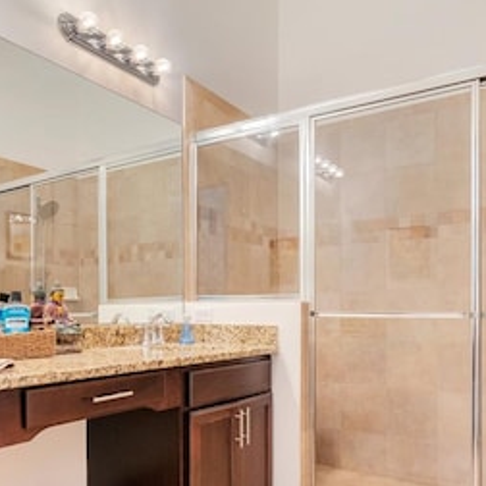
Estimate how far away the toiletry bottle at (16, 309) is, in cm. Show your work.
Edges: (15, 291), (15, 333)
Actual size ≈ 14.1 cm
Size in the image = 333 − 291 = 42 px
Focal length ≈ 520 px
Distance = focal length × actual size ÷ size in the image = 520 × 14.1 ÷ 42 = 174.6 cm
